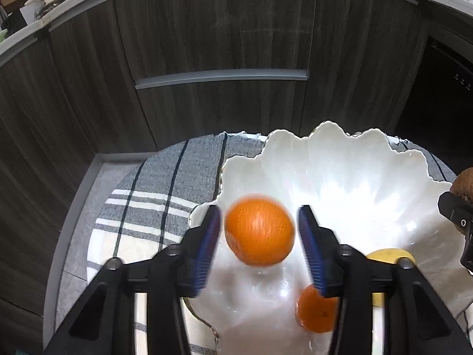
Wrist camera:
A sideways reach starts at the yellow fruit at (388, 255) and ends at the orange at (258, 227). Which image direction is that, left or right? Left.
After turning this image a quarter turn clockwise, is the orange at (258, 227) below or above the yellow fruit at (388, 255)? Above.
